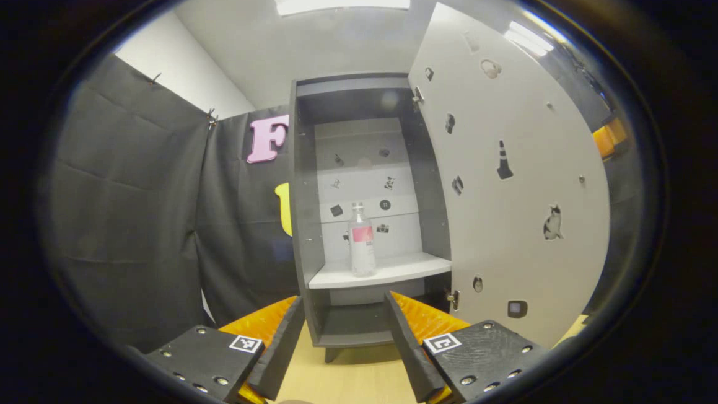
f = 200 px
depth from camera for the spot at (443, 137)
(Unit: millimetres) That's 417 millimetres.
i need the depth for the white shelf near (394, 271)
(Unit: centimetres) 49.4 centimetres or so.
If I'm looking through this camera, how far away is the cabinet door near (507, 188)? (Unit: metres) The camera is 0.243 metres from the cabinet door near (507, 188).
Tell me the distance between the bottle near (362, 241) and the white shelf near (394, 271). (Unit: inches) 5.4 inches
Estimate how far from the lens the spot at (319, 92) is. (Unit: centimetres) It's roughly 53.0 centimetres from the lens.
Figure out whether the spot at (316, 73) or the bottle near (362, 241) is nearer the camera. The nearer one is the bottle near (362, 241).
